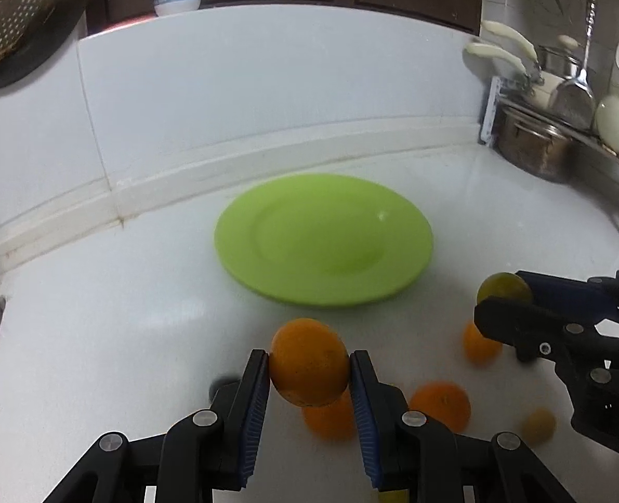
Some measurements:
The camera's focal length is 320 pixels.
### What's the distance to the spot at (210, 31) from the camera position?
That's 30.2 centimetres.

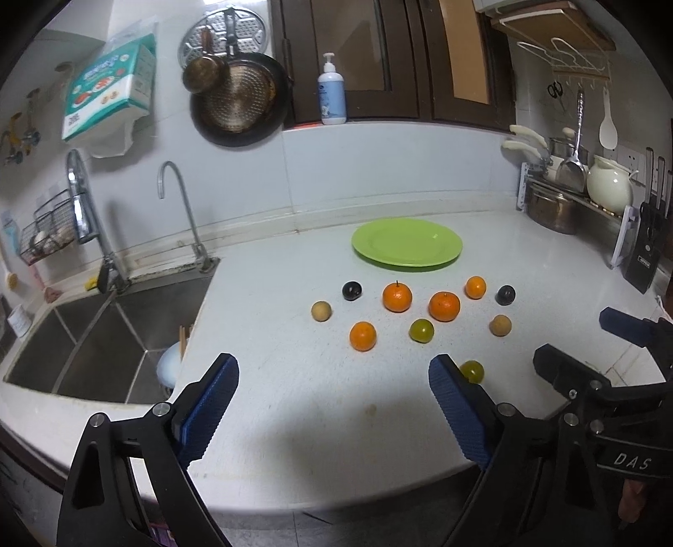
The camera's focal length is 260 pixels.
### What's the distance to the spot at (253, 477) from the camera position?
That's 17.1 centimetres.

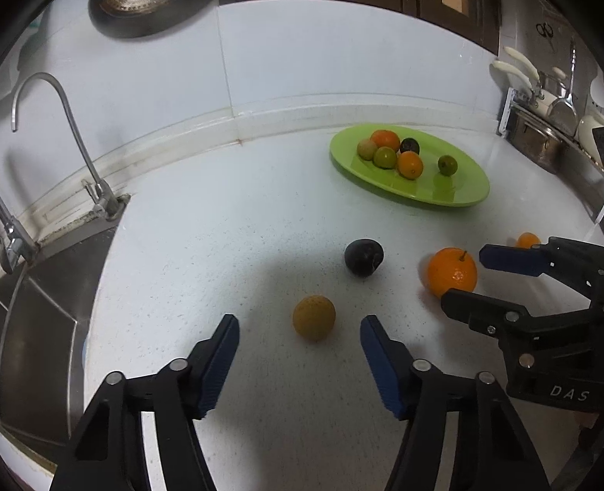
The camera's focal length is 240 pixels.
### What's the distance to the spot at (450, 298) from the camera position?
That's 10.8 centimetres.

